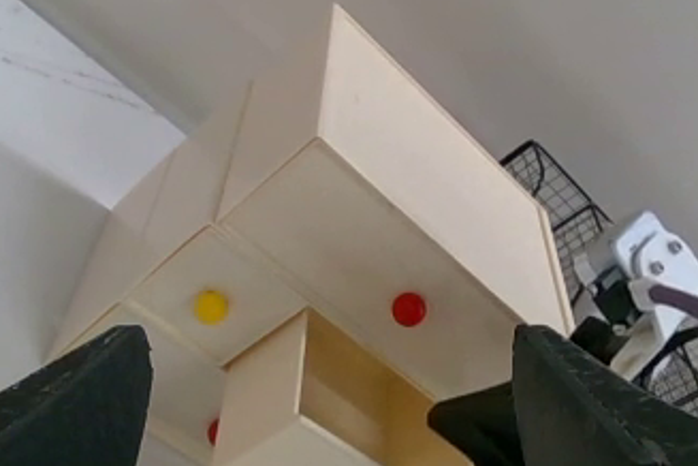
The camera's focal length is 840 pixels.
Does the hand show up to the left of the red knob at (410, 308) in the frame?
=> Yes
Left or right in the image: which way should the yellow knob at (212, 304) be moved to line up with the gripper?
=> right
Should the robot shift its gripper right or left to close the space between the gripper and the drawer at (282, 443)?
=> left
Tell me whether the drawer at (282, 443) needs to go down or up in the image to reach the red knob at (410, 308).
=> up
When the yellow knob at (212, 304) is moved to the drawer at (282, 443), is the motion up or down in the image?
=> down
moving the gripper 400 mm forward: do the fingertips end up past the red knob at (410, 308)?
=> Yes
